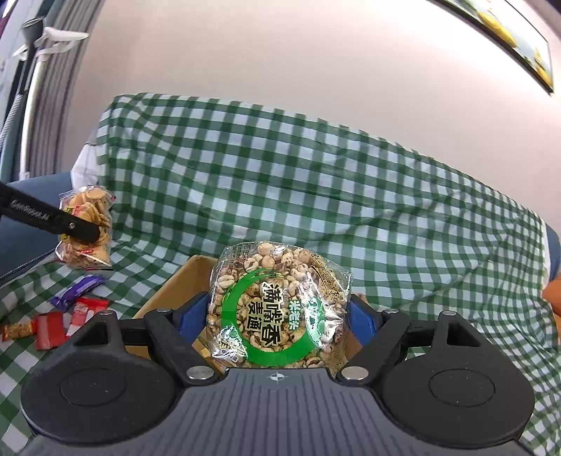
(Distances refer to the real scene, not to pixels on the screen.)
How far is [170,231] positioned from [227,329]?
0.572 metres

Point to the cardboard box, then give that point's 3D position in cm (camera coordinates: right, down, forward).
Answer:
(175, 291), at (-13.6, 7.5, 32.5)

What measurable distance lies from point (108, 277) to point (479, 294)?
39.58 inches

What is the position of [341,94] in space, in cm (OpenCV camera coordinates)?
(20.2, -44.3, 72.5)

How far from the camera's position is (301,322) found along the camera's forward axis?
0.381 ft

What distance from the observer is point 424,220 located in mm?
652

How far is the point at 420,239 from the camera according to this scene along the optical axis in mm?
648

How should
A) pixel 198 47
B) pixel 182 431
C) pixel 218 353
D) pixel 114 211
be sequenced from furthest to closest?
pixel 198 47
pixel 114 211
pixel 218 353
pixel 182 431

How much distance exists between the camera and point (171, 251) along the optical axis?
0.627 meters

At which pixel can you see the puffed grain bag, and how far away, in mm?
(276, 305), 119 mm

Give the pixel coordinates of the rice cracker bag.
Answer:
(101, 220)

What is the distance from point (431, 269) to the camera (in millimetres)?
599

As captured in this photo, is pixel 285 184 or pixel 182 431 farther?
pixel 285 184

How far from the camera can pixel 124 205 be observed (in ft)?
1.986

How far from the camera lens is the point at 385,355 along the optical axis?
2.48 inches

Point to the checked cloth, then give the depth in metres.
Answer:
[315, 193], 0.643 metres

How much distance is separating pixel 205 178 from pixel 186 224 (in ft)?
0.408

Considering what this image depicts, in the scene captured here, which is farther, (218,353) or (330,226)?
(330,226)

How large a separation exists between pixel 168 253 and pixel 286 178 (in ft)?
1.151

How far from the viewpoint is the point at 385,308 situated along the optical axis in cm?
51.4

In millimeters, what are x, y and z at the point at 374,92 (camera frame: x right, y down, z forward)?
(316, -463, 721)
